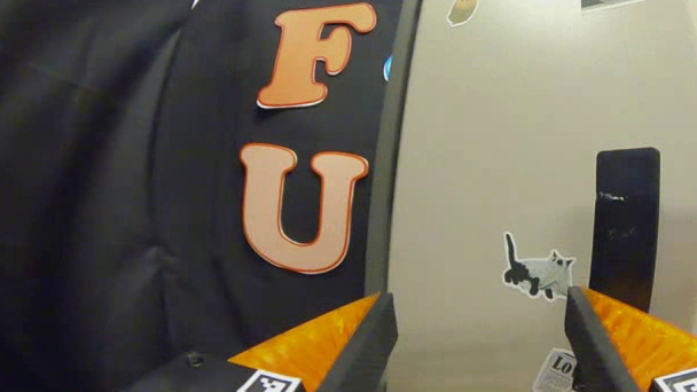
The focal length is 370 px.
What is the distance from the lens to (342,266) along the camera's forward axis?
872 millimetres

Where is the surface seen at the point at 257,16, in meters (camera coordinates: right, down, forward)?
(-0.327, -0.588, 0.996)

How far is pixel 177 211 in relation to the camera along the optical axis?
92.8 cm

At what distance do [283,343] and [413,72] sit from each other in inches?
12.50

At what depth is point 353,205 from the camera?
2.820 ft

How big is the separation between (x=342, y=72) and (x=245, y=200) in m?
0.45

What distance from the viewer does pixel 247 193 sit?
943 mm

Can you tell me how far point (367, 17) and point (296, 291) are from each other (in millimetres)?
847

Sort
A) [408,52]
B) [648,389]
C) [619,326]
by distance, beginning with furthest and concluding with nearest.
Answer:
[408,52], [619,326], [648,389]

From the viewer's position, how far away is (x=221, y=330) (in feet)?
3.27

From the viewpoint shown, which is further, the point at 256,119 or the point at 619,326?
the point at 256,119

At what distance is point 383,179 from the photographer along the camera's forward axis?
362 mm

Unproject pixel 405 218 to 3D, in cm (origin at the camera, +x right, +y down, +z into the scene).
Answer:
(5.2, 2.4, 34.1)

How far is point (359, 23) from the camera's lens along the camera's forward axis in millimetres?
918

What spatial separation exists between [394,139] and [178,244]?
31.84 inches

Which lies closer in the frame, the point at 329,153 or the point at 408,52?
the point at 408,52

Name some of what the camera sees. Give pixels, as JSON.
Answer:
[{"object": "dark handle", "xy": [626, 226]}]

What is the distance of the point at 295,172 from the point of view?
0.90 m
